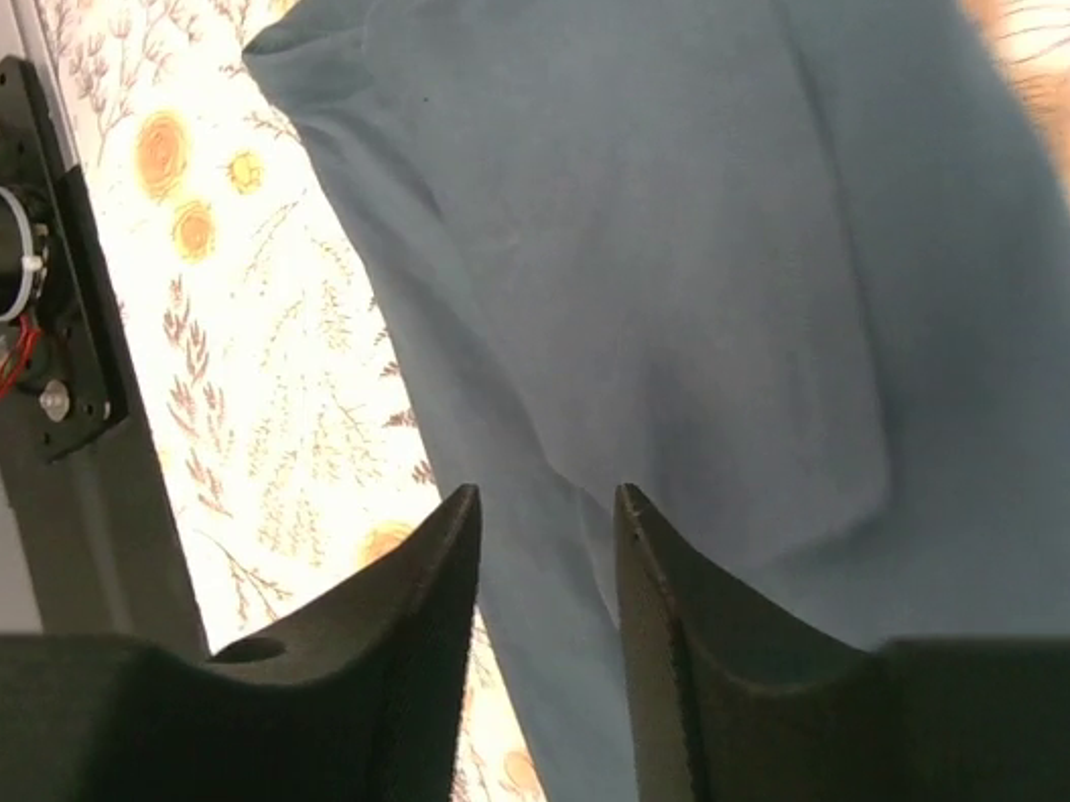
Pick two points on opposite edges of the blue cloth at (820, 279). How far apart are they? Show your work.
True size ~ 20.1 cm
Edge pixels: (427, 450), (1053, 179)
Size in pixels = sqrt((1053 - 427)**2 + (450 - 179)**2) = 682 px
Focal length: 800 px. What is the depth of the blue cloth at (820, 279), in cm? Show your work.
Depth = focal length * true size / size in pixels = 800 * 20.1 / 682 = 23.6 cm
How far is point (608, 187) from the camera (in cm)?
22.9
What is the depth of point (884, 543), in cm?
21.2
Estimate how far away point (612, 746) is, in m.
0.249
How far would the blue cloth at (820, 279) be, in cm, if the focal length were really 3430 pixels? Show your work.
Depth = focal length * true size / size in pixels = 3430 * 20.1 / 682 = 101.1 cm
